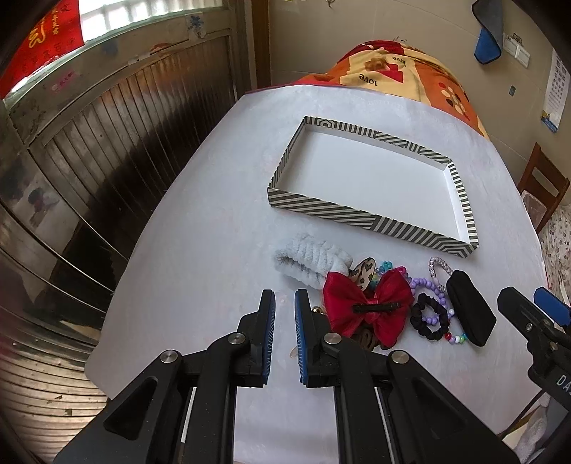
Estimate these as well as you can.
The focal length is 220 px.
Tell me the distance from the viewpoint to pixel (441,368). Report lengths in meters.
Estimated at 0.185 m.
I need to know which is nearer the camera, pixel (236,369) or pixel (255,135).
That's pixel (236,369).
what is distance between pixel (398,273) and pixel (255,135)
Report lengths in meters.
About 0.360 m apart.
